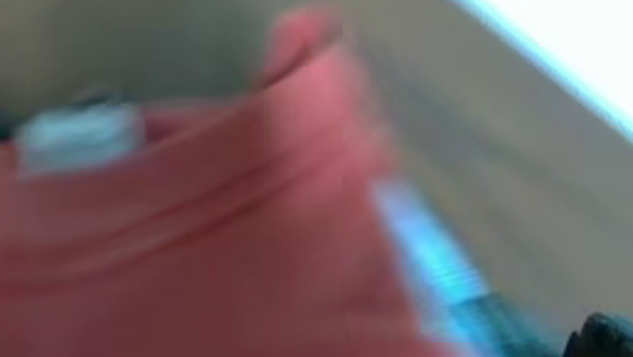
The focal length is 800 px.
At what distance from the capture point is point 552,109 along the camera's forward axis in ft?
1.630

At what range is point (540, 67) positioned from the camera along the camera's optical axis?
50.1 centimetres

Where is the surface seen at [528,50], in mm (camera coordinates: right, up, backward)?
(124, 77, -496)

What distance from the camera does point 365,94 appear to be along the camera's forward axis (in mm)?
431

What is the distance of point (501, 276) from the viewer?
1.399 feet

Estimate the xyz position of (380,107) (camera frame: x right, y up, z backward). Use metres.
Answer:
(0.033, 0.038, -0.433)

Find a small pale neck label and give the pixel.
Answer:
[75,136]

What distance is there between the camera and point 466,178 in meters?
0.441

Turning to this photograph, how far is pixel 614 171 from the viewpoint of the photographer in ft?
1.640

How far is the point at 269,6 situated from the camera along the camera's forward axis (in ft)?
1.388

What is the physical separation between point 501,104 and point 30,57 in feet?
0.879

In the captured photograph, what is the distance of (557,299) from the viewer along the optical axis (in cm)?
43.9
